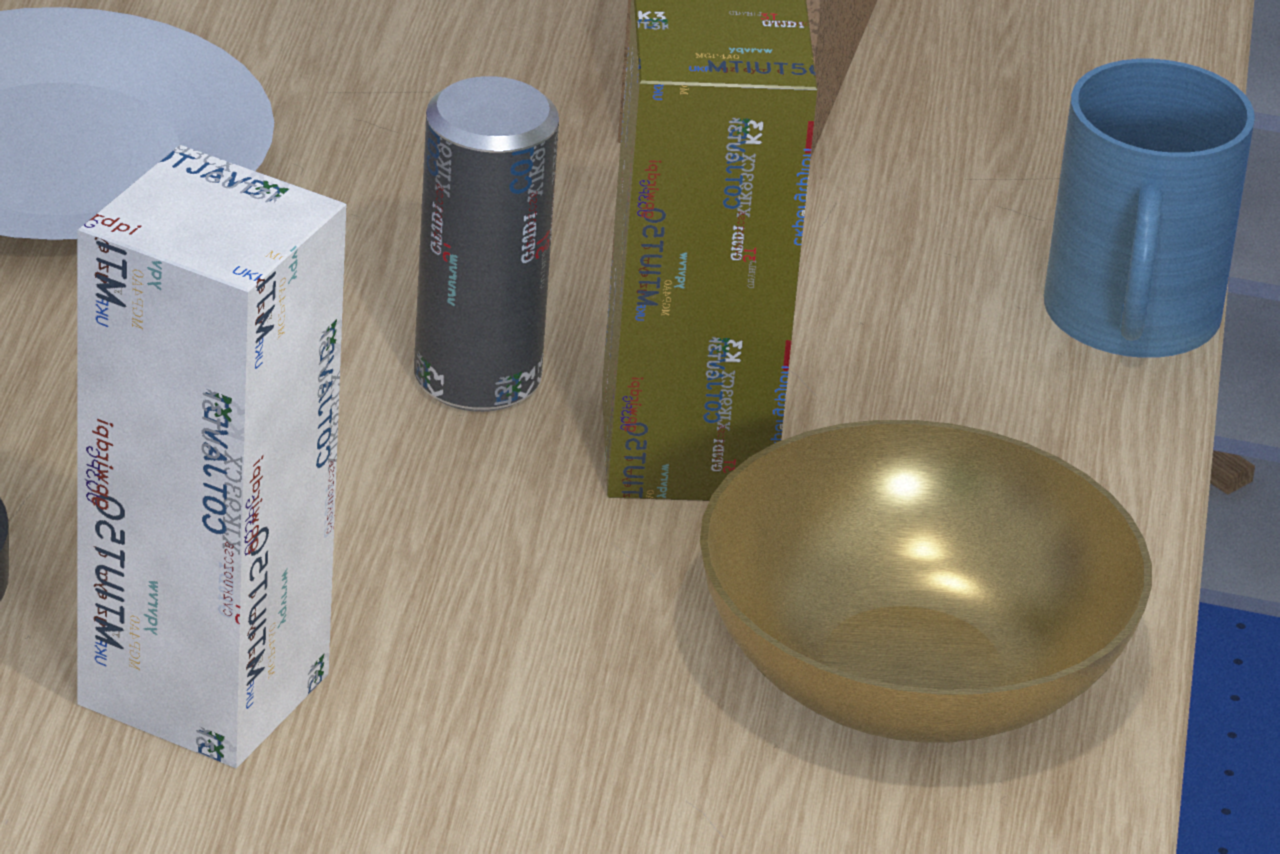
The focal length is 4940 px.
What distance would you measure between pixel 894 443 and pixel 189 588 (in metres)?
0.31

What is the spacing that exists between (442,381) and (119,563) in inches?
9.81

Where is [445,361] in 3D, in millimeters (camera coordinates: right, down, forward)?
(-79, -27, 2016)

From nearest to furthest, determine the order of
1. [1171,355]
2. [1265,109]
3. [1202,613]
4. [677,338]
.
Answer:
[677,338]
[1171,355]
[1265,109]
[1202,613]

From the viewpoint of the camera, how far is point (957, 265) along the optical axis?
214.4 cm

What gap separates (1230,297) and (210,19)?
141.5 centimetres

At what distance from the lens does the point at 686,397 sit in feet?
6.43

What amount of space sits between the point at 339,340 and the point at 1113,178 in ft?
1.33

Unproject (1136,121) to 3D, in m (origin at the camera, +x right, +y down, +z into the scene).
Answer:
(0.212, -0.131, 2.113)

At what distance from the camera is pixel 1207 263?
81.78 inches

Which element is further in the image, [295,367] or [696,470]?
[696,470]

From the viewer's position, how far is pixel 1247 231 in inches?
132.60

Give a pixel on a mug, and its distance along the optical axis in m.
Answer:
(1147, 207), 2.030 m

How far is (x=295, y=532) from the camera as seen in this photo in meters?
1.81

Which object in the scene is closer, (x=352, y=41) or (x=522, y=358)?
(x=522, y=358)

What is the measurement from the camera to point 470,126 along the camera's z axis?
1.96 m

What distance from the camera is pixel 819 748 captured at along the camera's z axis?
6.130ft

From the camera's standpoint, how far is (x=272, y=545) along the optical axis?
1.80 meters
